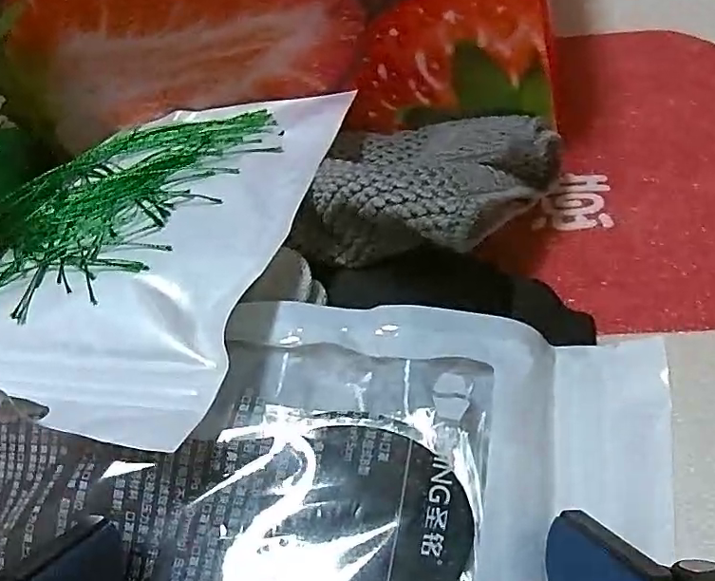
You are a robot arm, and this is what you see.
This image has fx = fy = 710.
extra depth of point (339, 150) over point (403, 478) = 3.0in
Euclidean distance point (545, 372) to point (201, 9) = 6.6in
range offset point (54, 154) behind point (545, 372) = 4.9in
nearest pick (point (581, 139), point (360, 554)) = point (360, 554)
